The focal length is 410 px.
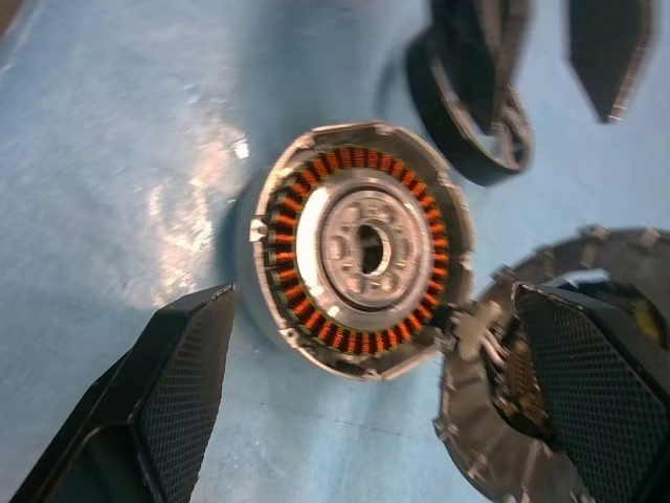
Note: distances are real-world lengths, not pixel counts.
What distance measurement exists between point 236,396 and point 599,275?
5.02 inches

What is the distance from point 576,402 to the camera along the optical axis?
7.9 cm

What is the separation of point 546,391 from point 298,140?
0.104 m

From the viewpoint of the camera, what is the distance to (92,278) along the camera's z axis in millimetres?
136

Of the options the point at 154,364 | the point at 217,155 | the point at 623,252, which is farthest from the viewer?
the point at 217,155

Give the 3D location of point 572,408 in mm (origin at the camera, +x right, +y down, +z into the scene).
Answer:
(48, 31, 81)

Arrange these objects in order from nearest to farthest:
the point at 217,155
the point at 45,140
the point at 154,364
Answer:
the point at 154,364, the point at 45,140, the point at 217,155

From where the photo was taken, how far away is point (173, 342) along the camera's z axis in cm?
6.9

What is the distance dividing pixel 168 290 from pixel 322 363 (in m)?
0.061

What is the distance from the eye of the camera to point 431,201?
17.0cm

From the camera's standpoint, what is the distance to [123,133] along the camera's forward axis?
0.147 m

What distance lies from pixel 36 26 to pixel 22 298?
0.089 meters

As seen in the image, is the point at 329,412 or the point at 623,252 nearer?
the point at 623,252

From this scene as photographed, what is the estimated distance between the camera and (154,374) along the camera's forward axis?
6.3 cm

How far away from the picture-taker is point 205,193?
0.158 m

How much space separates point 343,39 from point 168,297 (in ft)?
0.475

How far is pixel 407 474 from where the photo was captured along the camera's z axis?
193mm

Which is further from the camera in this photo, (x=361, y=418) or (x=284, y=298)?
(x=361, y=418)

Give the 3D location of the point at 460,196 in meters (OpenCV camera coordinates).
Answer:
(0.055, -0.024, 0.173)

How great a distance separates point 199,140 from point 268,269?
0.062 meters

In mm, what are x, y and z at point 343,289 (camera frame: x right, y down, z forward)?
(5, 13, 147)

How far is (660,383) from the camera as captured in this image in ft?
0.198

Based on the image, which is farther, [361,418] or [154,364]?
[361,418]
